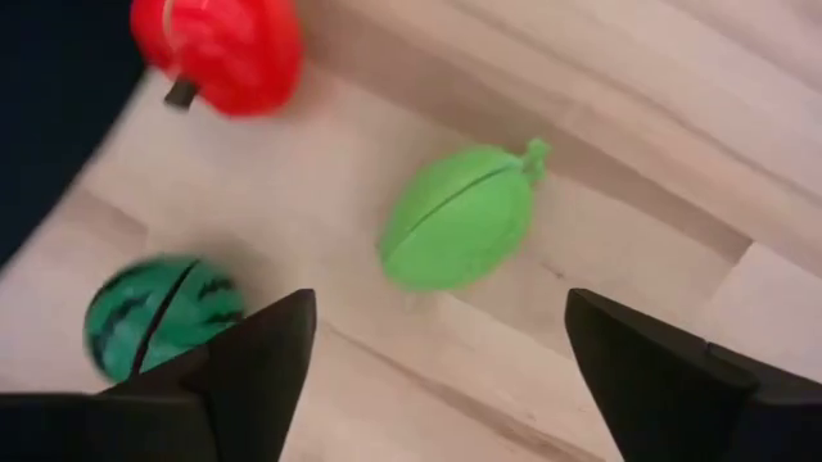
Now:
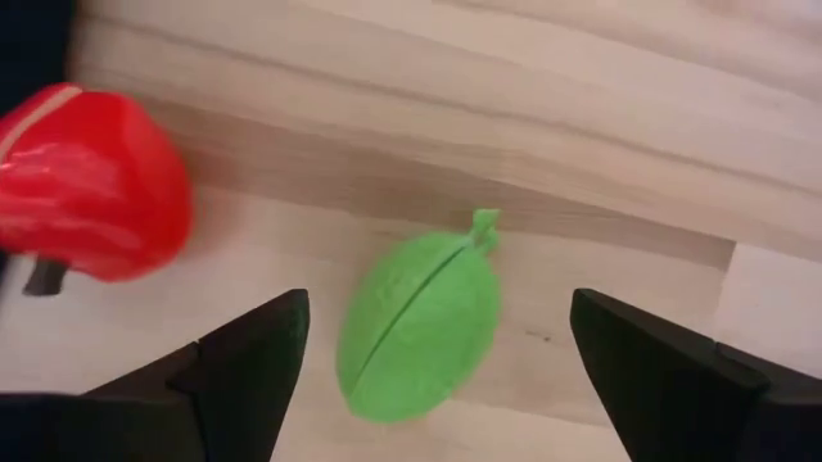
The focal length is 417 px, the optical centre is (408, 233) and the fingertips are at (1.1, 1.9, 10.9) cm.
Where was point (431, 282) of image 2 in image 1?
[476, 185]
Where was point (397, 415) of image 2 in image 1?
[420, 285]
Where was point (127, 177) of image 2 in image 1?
[261, 29]
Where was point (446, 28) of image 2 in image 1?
out of view
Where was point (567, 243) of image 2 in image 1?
[603, 198]
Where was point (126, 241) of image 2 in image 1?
[247, 78]
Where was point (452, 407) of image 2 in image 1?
[461, 307]
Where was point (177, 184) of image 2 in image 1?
[293, 49]
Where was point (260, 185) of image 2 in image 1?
[354, 73]
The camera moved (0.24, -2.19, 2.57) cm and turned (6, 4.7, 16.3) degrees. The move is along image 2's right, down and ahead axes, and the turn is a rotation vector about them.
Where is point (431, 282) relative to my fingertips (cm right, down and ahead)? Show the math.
Same point in image 1: (476, 185)
Lens distortion: small
Without the rotation = (476, 185) rotated by (-6, -4.7, -16.3) degrees = (432, 217)
Shift in y = 217 - 282 = -65 px
Pixels from centre = 217 - 233 = -16 px
Depth = (focal length · move down - pixels from centre · move ahead) / shift = (417 · (-2.19) - (-16) · 2.57) / (-65) = (-913.23 - (-41.12)) / (-65) = -872.11 / (-65) = 13.4 cm
Right of the camera = (x - centre x) · depth / focal length = (431 - 408) · 13.4 / 417 = 0.7 cm
Down from the camera = (y - centre y) · depth / focal length = (282 - 233) · 13.4 / 417 = 1.6 cm
From the fingertips = (right, down, depth) - fingertips = (0.7, 1.6, 13.4) - (1.1, 1.9, 10.9) = (-0.4, -0.3, 2.5) cm
Between the fingers? no
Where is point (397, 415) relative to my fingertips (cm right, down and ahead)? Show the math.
Same point in image 1: (420, 285)
Lens distortion: small
Without the rotation = (420, 285) rotated by (-6, -4.7, -16.3) degrees = (407, 329)
Shift in y = 329 - 415 = -86 px
Pixels from centre = 329 - 233 = 96 px
Depth = (focal length · move down - pixels from centre · move ahead) / shift = (417 · (-2.19) - 96 · 2.57) / (-86) = (-913.23 - 246.72) / (-86) = -1159.95 / (-86) = 13.5 cm
Right of the camera = (x - centre x) · depth / focal length = (397 - 408) · 13.5 / 417 = -0.4 cm
Down from the camera = (y - centre y) · depth / focal length = (415 - 233) · 13.5 / 417 = 5.9 cm
From the fingertips = (right, down, depth) - fingertips = (-0.4, 5.9, 13.5) - (1.1, 1.9, 10.9) = (-1.5, 4.0, 2.6) cm
Between the fingers? no
